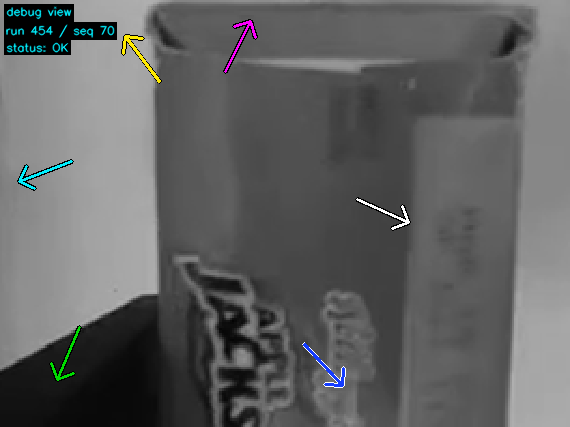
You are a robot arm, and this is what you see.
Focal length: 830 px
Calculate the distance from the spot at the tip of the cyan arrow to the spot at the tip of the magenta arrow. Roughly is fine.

~0.17 m

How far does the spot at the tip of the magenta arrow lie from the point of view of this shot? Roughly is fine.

~0.08 m

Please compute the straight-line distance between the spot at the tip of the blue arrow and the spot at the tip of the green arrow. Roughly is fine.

~0.03 m

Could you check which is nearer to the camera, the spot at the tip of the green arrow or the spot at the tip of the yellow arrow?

The spot at the tip of the green arrow

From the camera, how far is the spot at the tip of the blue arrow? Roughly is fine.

~0.09 m

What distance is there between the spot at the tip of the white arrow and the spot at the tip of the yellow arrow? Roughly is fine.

~0.15 m

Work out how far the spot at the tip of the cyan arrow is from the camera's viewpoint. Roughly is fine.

~0.23 m

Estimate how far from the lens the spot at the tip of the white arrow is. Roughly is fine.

~0.08 m

